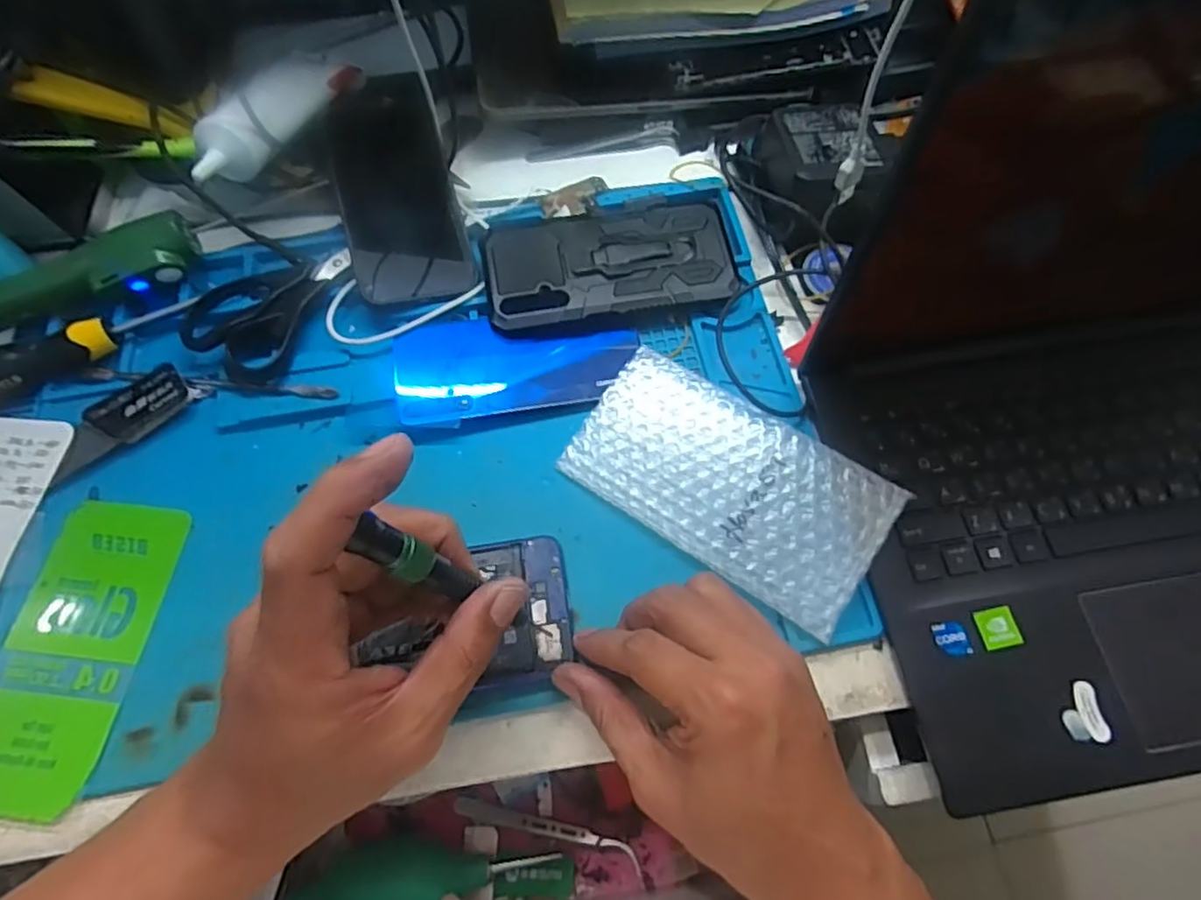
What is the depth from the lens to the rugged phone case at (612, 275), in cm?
41.1
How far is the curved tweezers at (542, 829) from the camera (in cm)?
38.3
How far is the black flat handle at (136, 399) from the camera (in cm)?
38.5
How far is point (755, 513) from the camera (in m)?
0.345
